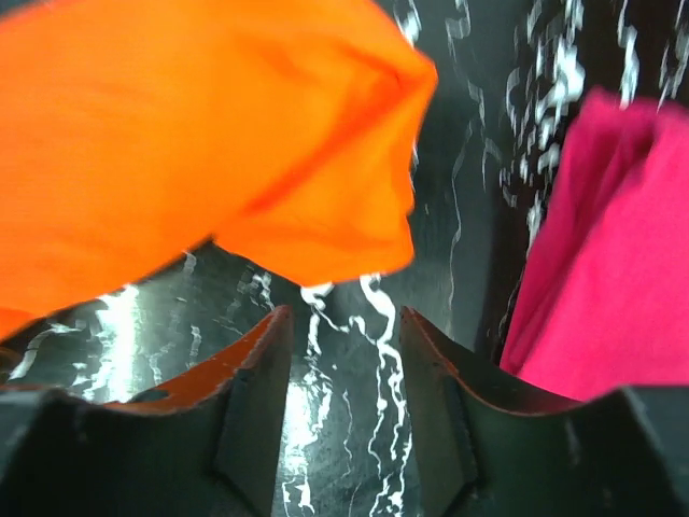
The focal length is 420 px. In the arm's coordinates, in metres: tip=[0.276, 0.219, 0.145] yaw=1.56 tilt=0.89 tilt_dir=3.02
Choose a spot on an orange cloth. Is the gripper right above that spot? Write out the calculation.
Orange cloth: pixel (166, 124)
Going straight down, the gripper lands at: (319, 295)
Gap right in the image ~ -0.084 m
Gap up in the image ~ 0.094 m
Image right, in the arm's axes = (cos(yaw), sin(yaw)) = (cos(1.56), sin(1.56)) = (0.011, 1.000)
Image up, in the arm's axes = (-sin(yaw), cos(yaw)) = (-1.000, 0.011)
Move = gap right * image right + gap up * image up = -0.084 * (0.011, 1.000) + 0.094 * (-1.000, 0.011) = (-0.095, -0.083) m
Goal = tip + move = (0.276, 0.219) + (-0.095, -0.083) = (0.181, 0.136) m
Length of the move = sqrt((-0.095)**2 + (-0.083)**2) = 0.126 m
Lined up (within 0.02 m)? 0.126 >= 0.02, so no
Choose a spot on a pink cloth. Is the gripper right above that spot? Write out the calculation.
Pink cloth: pixel (601, 318)
Going straight down, the gripper lands at: (319, 295)
Gap right in the image ~ 0.173 m
Gap up in the image ~ -0.015 m
Image right, in the arm's axes = (cos(yaw), sin(yaw)) = (cos(1.56), sin(1.56)) = (0.011, 1.000)
Image up, in the arm's axes = (-sin(yaw), cos(yaw)) = (-1.000, 0.011)
Move = gap right * image right + gap up * image up = 0.173 * (0.011, 1.000) + (-0.015) * (-1.000, 0.011) = (0.017, 0.173) m
Goal = tip + move = (0.276, 0.219) + (0.017, 0.173) = (0.293, 0.392) m
Length of the move = sqrt(0.017**2 + 0.173**2) = 0.174 m
Lined up (within 0.02 m)? 0.174 >= 0.02, so no
